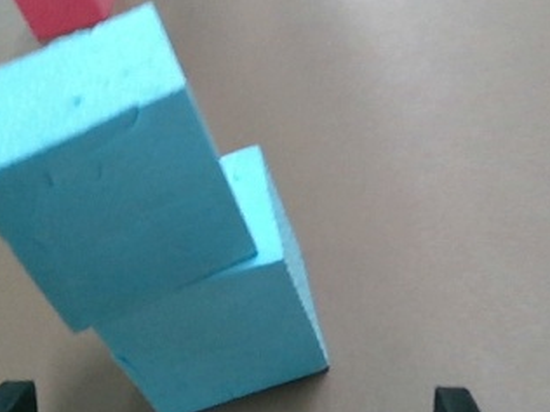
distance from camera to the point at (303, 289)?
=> Somewhere near 0.234 meters.
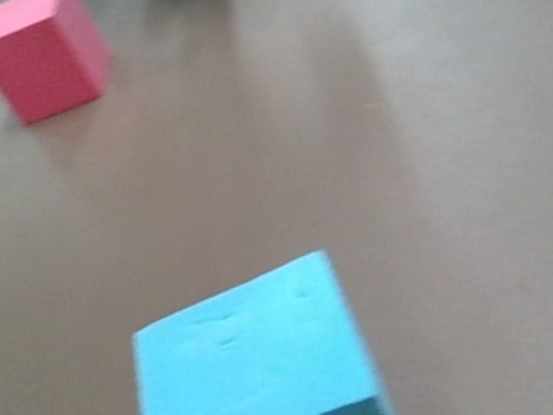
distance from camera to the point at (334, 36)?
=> Somewhere near 0.440 meters.
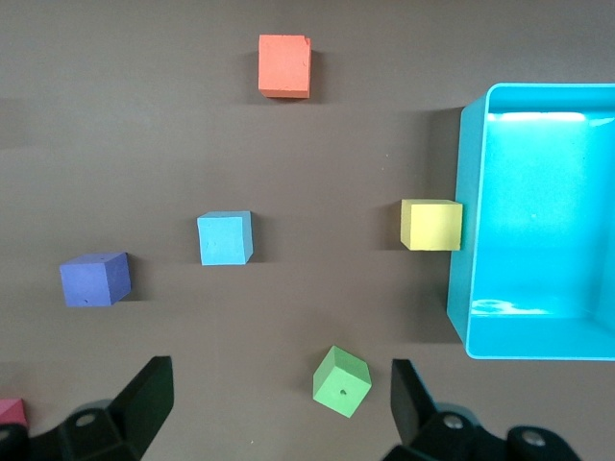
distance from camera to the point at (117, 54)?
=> Somewhere near 0.494 meters.
